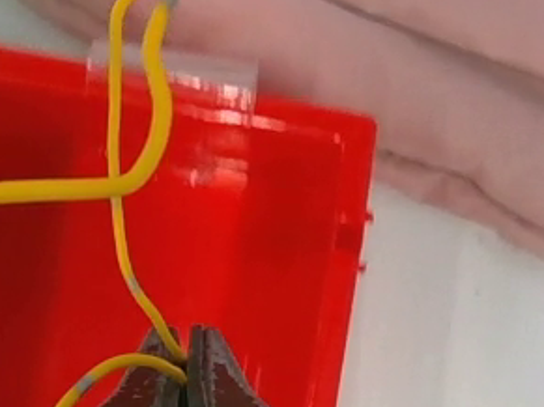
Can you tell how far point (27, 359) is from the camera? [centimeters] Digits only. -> 27.4
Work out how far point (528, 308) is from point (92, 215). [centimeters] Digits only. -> 16.9
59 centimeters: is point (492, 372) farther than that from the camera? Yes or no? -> no
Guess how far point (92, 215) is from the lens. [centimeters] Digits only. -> 28.3
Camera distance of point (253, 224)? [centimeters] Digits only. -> 28.0
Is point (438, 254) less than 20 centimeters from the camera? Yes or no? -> no
